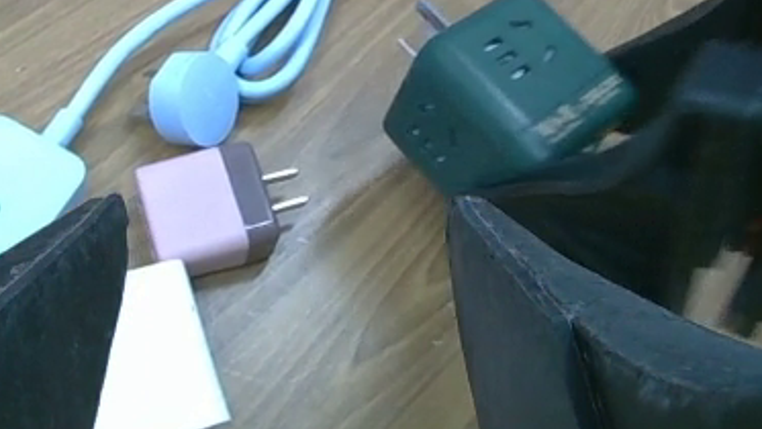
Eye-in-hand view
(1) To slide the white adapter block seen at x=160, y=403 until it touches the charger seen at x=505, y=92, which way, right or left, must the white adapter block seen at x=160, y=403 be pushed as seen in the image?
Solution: right
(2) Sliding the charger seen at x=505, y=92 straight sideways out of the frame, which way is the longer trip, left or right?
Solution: left
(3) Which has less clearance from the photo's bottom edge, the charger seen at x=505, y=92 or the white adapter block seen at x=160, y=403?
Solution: the white adapter block
